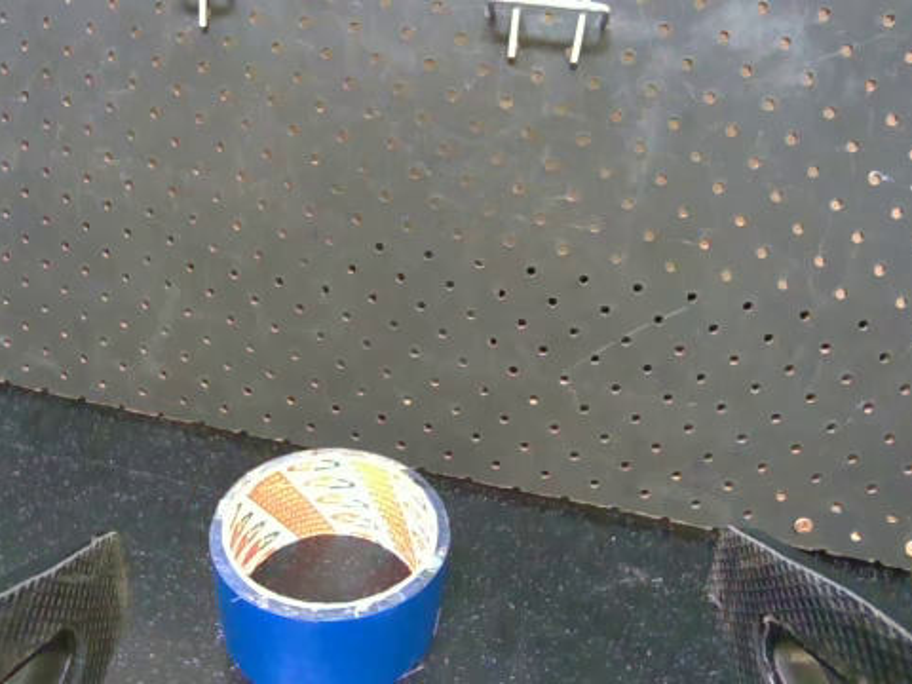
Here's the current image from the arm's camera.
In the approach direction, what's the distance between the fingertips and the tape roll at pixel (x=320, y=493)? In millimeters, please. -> 141
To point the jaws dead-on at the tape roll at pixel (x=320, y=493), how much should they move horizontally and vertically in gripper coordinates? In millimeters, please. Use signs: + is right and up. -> (-48, -116)
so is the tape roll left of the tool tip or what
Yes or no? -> yes
